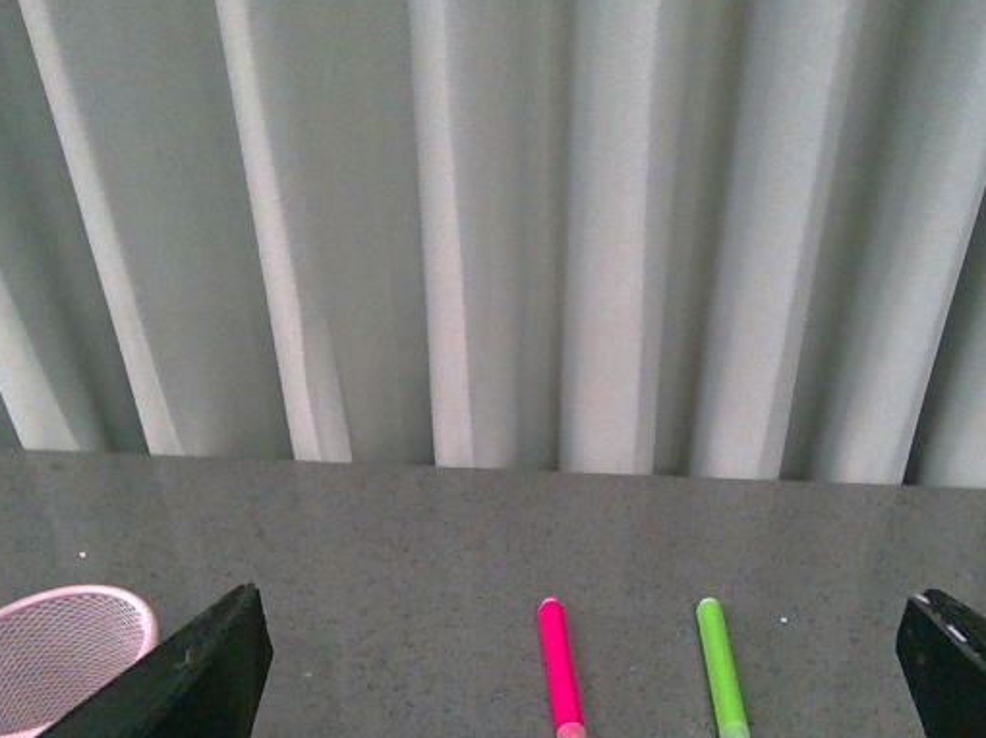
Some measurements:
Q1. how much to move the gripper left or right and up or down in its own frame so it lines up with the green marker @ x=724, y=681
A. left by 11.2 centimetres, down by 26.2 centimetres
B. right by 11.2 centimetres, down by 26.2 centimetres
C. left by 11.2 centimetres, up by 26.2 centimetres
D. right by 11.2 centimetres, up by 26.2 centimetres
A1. B

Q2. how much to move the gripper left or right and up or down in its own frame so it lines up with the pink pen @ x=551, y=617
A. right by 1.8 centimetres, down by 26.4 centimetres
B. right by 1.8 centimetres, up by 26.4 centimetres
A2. A

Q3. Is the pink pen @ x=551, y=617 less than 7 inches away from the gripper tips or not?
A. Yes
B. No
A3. B

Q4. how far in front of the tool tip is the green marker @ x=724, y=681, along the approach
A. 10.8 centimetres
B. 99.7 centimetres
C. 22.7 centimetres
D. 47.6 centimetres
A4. C

